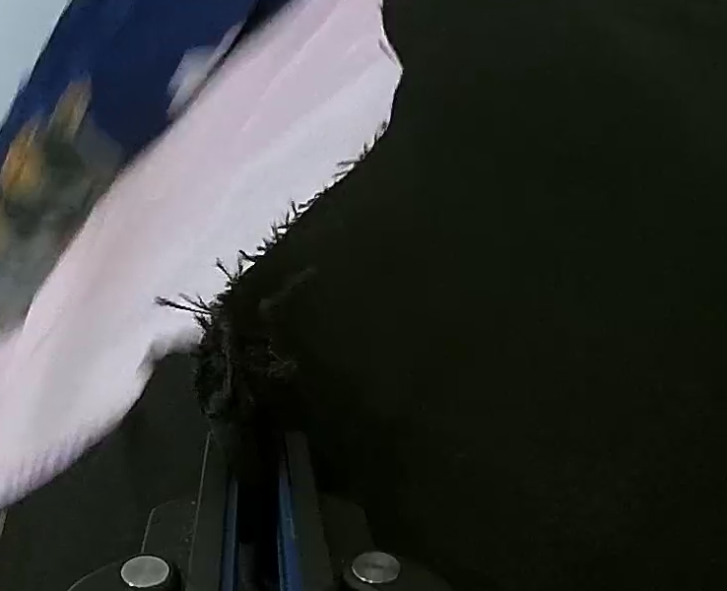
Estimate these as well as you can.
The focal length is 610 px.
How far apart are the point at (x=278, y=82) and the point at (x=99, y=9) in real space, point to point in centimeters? 15.3
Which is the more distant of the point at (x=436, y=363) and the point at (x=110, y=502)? point at (x=110, y=502)
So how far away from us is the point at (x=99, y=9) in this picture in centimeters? 37.5
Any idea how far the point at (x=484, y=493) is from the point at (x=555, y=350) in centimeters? 4.5
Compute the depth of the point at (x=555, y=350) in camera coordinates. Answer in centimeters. 16.9
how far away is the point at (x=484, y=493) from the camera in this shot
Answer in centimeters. 16.5
